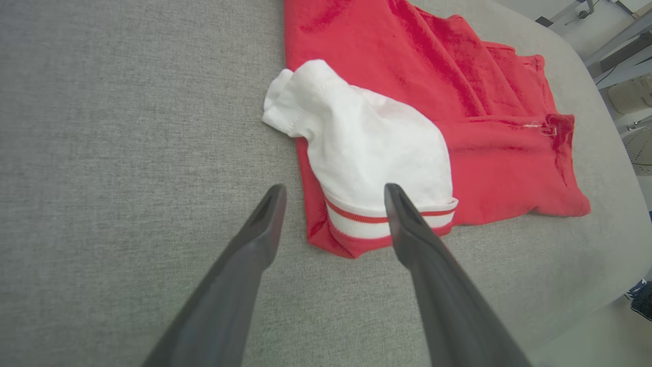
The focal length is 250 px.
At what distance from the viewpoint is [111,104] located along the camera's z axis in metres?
0.132

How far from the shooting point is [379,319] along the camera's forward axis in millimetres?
163

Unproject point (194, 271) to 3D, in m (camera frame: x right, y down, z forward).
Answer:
(-0.069, 0.051, 0.129)

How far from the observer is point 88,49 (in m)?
0.135

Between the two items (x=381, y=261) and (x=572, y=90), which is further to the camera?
(x=572, y=90)

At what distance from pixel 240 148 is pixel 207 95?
0.039m

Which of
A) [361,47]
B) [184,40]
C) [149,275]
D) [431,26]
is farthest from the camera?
[431,26]

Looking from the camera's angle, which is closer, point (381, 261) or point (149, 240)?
point (149, 240)

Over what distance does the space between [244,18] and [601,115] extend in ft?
1.949

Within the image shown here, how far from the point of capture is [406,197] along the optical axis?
9.1cm

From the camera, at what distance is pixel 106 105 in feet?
0.430

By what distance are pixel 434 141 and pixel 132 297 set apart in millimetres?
188

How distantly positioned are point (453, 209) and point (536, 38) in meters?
0.427

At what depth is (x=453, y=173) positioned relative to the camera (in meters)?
0.200

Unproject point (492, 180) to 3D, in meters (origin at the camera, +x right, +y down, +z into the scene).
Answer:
(0.149, 0.005, 0.218)

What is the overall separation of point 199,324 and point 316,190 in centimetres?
10.4

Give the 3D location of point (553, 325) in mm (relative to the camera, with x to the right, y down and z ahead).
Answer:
(229, 151, 234)

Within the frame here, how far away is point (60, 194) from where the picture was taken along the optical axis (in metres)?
0.115

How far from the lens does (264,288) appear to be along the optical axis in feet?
0.459

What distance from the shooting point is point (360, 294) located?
161 mm

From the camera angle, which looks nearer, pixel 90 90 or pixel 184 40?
pixel 90 90

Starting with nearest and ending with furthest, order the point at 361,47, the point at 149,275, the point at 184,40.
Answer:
1. the point at 149,275
2. the point at 184,40
3. the point at 361,47

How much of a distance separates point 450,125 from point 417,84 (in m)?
0.044
